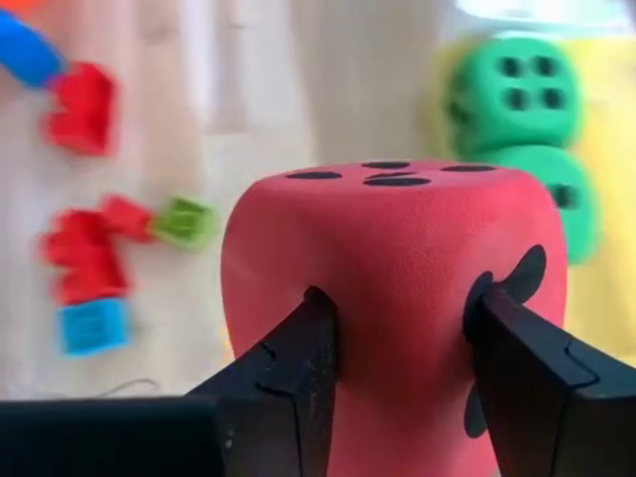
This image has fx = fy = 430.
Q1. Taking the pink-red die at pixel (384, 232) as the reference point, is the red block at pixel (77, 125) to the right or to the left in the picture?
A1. left

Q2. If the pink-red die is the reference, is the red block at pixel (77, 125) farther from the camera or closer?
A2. farther

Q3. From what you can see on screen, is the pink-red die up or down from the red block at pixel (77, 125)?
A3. down

